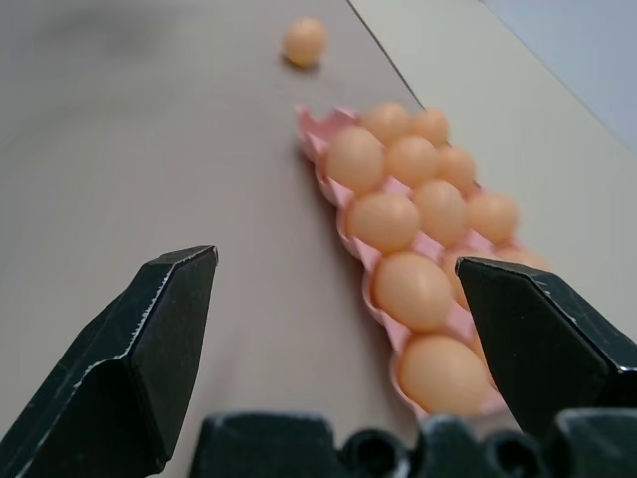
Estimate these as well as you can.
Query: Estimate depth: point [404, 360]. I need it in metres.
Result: Its depth is about 0.190 metres.
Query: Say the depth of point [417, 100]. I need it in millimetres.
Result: It's 419 millimetres away.
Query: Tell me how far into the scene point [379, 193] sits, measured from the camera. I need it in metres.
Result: 0.232 metres.
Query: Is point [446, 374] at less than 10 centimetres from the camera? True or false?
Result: false
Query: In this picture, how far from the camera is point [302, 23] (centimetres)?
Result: About 35.5 centimetres.
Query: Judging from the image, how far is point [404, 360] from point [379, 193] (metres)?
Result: Just about 0.096 metres.
